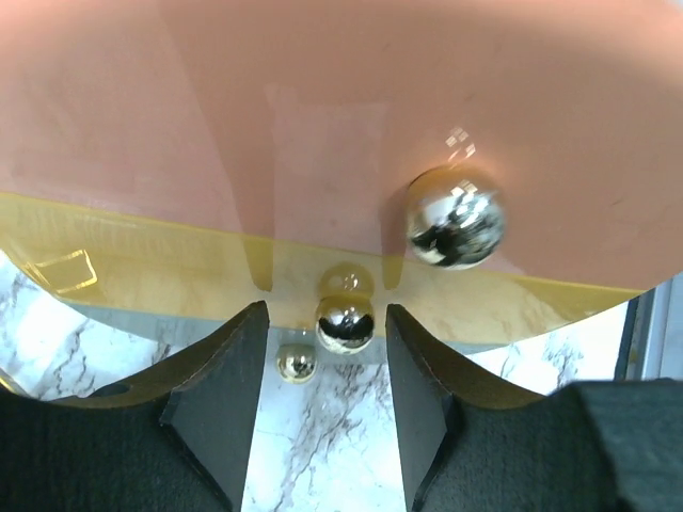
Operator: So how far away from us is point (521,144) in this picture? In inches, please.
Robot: Approximately 3.3 inches.
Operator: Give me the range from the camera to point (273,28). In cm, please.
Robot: Roughly 6.5 centimetres from the viewpoint.
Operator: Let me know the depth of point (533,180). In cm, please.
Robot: Estimated at 9.4 centimetres.
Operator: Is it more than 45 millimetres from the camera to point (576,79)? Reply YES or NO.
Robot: YES
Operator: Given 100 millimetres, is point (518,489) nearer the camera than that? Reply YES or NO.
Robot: YES
